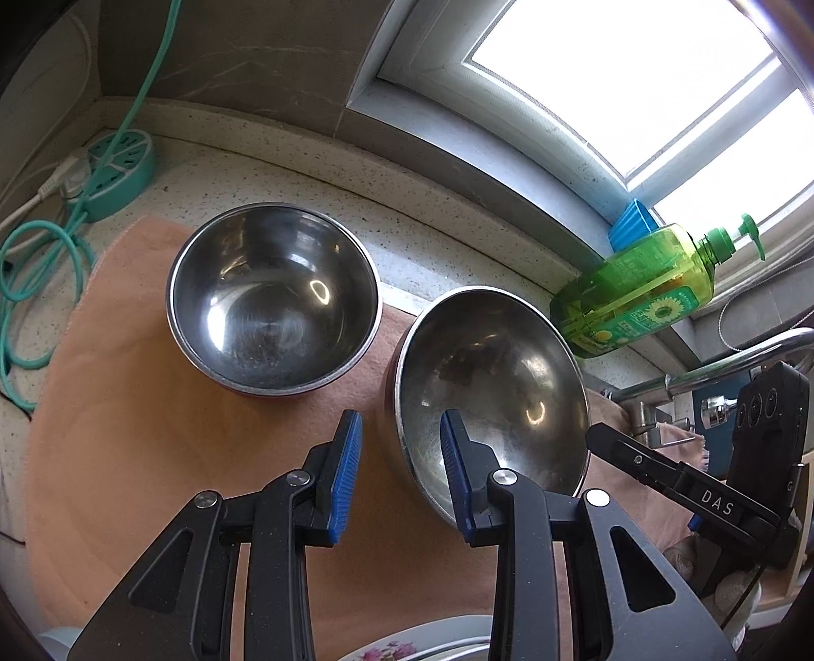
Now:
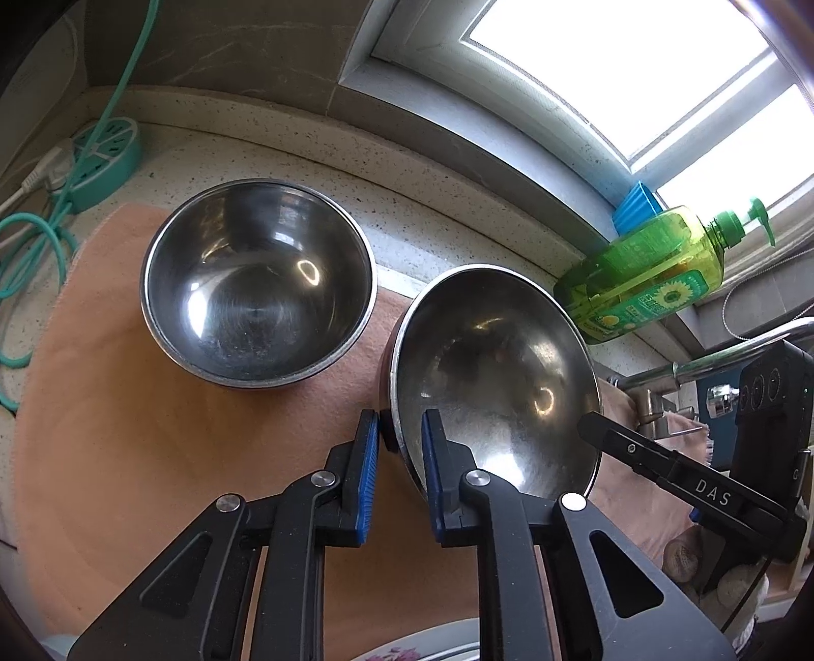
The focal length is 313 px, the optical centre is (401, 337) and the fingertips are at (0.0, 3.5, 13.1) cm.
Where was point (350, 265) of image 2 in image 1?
[358, 286]
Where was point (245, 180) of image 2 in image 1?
[263, 203]
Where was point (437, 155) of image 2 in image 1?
[438, 177]
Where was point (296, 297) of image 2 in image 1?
[308, 313]
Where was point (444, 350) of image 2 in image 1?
[443, 364]
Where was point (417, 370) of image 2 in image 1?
[418, 382]
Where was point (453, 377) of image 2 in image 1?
[451, 388]
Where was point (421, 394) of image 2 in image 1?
[421, 403]
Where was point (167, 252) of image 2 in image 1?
[190, 267]
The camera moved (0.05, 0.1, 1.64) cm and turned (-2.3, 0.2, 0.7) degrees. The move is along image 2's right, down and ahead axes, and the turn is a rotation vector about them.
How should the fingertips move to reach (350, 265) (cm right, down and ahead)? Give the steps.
Match in image 1: (358, 286)
Lens distortion: small
Without the rotation = (358, 286) rotated by (2.3, -0.2, -0.7) degrees = (356, 274)
Disparity in y = 274 - 265 = 9 px, too small to triangulate
Depth by eye ~ 15.3 cm
Right of the camera = (x - centre x) * depth / focal length = (350 - 401) * 15.3 / 313 = -2.5 cm
Down from the camera = (y - centre y) * depth / focal length = (265 - 337) * 15.3 / 313 = -3.5 cm
Offset = (right, down, depth) - fingertips = (-2.5, -3.5, 15.3) - (0.0, 3.5, 13.1) = (-2.5, -7.0, 2.2) cm
If I closed now, would that point be between the fingertips? no
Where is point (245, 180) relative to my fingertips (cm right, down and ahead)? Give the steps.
Match in image 1: (263, 203)
Lens distortion: too large to triangulate
Depth by eye ~ 13.4 cm
Right of the camera ~ -8.1 cm
Down from the camera ~ -8.2 cm
Offset = (right, down, depth) - fingertips = (-8.1, -8.2, 13.4) - (0.0, 3.5, 13.1) = (-8.1, -11.7, 0.3) cm
If I closed now, would that point be between the fingertips? no
